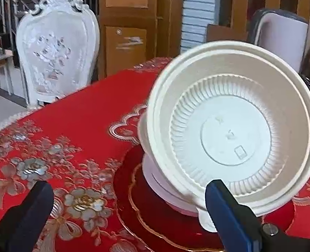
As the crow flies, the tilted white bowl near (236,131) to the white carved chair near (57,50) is 92.4 centimetres.
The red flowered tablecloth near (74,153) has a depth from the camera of 33.0 centimetres.
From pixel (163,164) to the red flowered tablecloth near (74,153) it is 21.7 centimetres.
